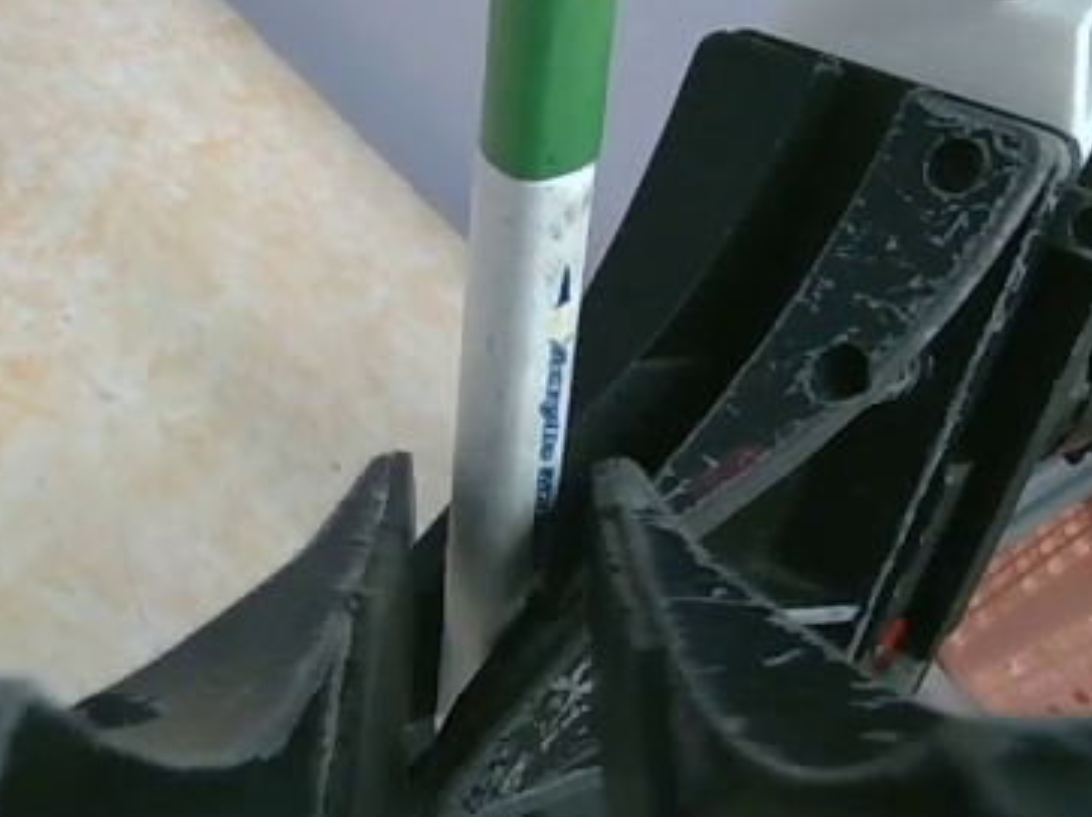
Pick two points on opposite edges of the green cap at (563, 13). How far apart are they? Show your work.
Physical size ≈ 1.2 cm
Opposite edges: (489, 7), (615, 18)
Size in the image = √((615 − 489)² + (18 − 7)²) = 126 px
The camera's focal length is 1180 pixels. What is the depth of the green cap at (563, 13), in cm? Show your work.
Distance from the camera = focal length × physical size / size in the image = 1180 × 1.2 / 126 = 11.2 cm
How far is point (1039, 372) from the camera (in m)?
0.18
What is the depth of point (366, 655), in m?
0.09
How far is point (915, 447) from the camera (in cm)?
17.1
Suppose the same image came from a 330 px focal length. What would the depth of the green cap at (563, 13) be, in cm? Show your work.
Distance from the camera = focal length × physical size / size in the image = 330 × 1.2 / 126 = 3.1 cm
